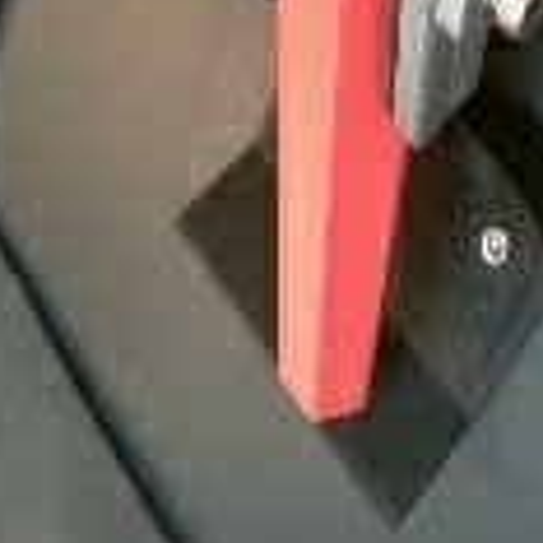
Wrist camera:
does the spot at (211, 359) sit further than 0.7 m away from the lens
(Y/N)
N
Report the point-to-point distance between the spot at (118, 280) and the spot at (211, 359). (Unit: meters)
Around 0.063 m
Give the 3D distance separating the spot at (2, 192) and the spot at (127, 169). (Unit: meters)
Around 0.103 m
the spot at (118, 280) further than 0.2 m from cam
(Y/N)
Y
